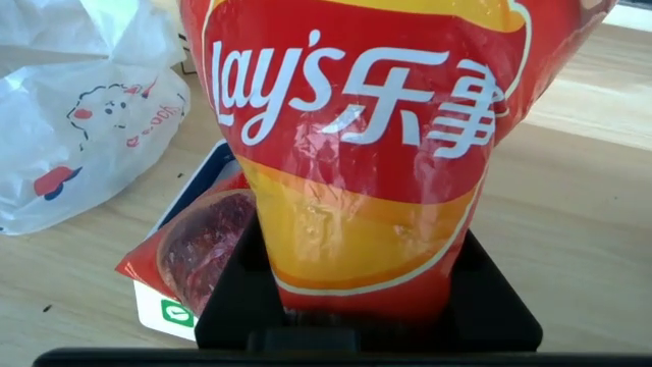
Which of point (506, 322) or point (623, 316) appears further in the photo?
point (623, 316)

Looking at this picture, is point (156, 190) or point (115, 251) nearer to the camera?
point (115, 251)

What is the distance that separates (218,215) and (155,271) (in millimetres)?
37

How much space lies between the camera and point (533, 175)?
390 millimetres

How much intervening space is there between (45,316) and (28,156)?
0.099m

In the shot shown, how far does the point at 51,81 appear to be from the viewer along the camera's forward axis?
220mm

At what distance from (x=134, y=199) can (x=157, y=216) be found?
2.8 cm

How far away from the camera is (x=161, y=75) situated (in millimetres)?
308

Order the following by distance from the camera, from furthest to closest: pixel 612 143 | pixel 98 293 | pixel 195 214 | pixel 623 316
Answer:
pixel 612 143, pixel 623 316, pixel 98 293, pixel 195 214

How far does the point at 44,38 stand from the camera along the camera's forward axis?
38.9 centimetres

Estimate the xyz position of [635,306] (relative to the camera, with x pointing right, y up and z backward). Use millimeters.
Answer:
(241, -97, -262)

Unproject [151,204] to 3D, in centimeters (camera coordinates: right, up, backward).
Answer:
(-14.2, -1.8, -27.2)

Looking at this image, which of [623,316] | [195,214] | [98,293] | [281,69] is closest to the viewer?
[281,69]

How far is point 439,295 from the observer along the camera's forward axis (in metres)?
0.071

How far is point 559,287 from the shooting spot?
266mm

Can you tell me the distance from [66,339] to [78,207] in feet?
0.310

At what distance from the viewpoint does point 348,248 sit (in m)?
0.063

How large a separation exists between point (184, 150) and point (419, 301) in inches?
12.39

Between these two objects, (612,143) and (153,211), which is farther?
(612,143)

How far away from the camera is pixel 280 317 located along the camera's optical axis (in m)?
0.070

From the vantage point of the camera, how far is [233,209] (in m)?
0.116

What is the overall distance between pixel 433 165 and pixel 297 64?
30mm

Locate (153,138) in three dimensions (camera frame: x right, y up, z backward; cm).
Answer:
(-15.1, 3.9, -29.3)
